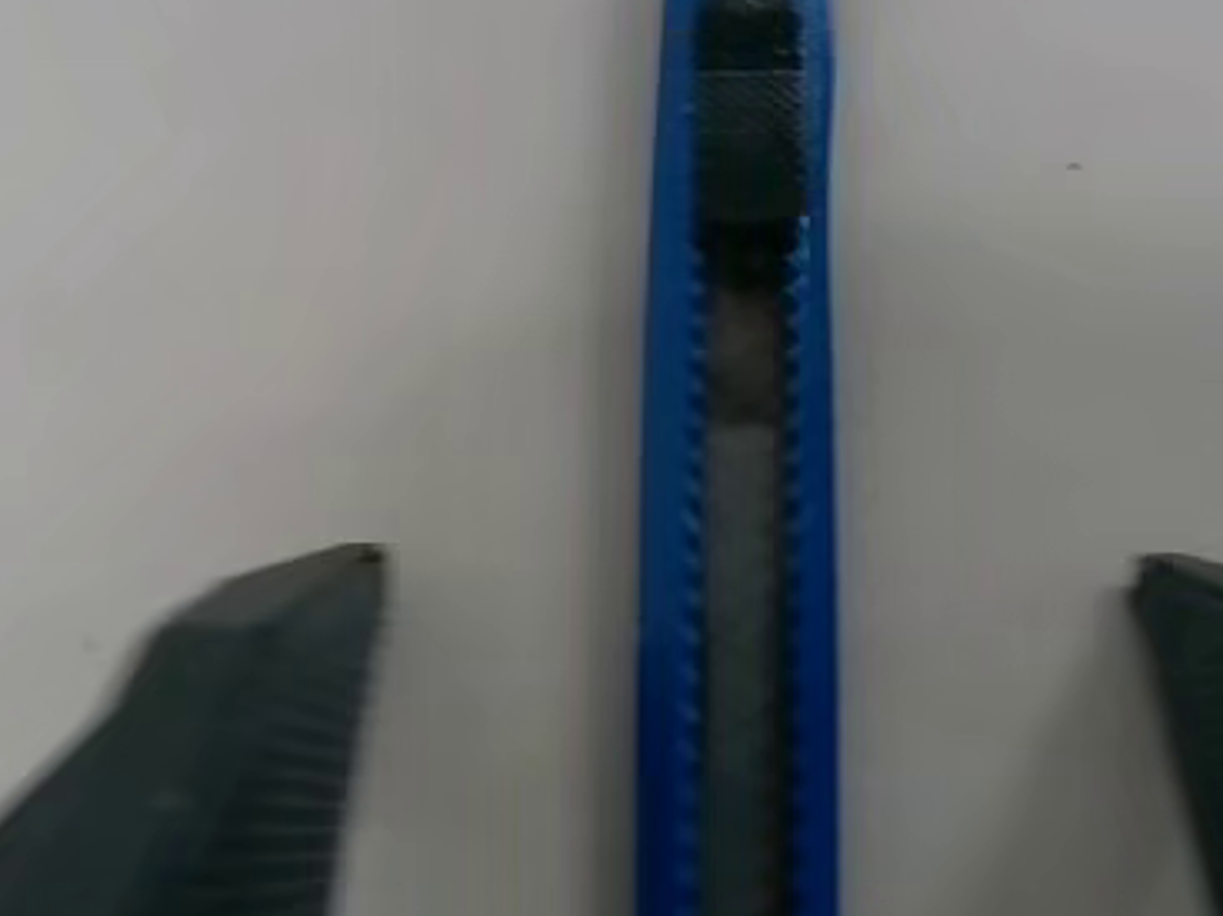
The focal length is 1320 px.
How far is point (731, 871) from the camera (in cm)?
9.1
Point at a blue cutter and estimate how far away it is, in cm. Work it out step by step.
Location: (738, 607)
Opposite edges: (641, 542), (834, 542)
Apparent size = 834 - 641 = 193 px
True size ≈ 1.5 cm
Distance from the camera = focal length · true size / apparent size = 1320 · 1.5 / 193 = 10.3 cm
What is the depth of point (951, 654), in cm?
10.5
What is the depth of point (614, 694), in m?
0.105
